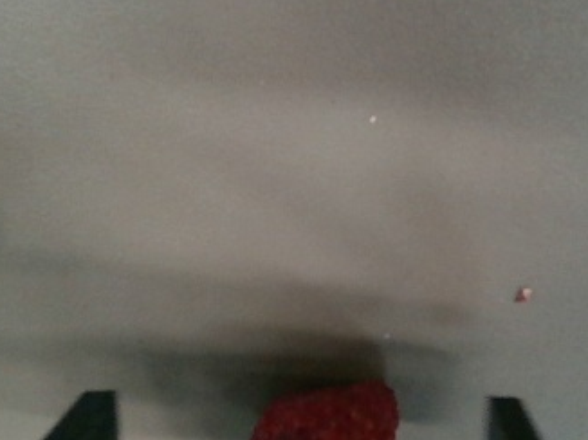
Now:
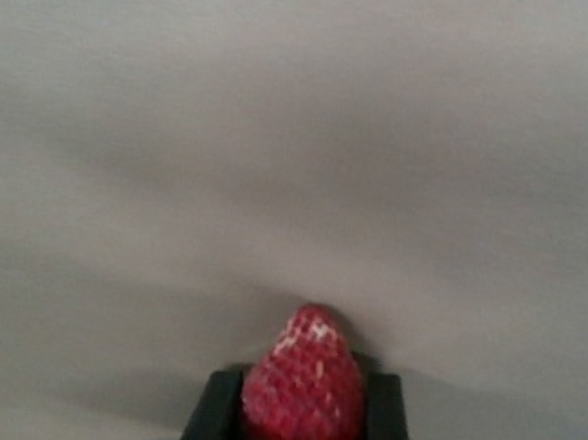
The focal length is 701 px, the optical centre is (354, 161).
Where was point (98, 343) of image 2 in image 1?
out of view
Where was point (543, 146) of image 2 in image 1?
out of view
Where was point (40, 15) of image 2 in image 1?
out of view
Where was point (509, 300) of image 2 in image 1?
[30, 44]
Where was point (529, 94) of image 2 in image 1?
out of view
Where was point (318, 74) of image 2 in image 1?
out of view
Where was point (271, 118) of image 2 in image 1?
out of view
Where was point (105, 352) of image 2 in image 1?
out of view
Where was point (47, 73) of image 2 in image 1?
out of view
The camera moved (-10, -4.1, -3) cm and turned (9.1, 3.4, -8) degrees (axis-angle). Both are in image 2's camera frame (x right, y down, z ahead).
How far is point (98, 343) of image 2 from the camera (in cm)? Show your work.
Match in image 1: out of view, so can't triangulate
Depth by eye ≈ 16.0 cm
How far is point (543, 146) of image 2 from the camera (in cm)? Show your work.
Match in image 1: out of view, so can't triangulate
Depth by eye ≈ 14.8 cm
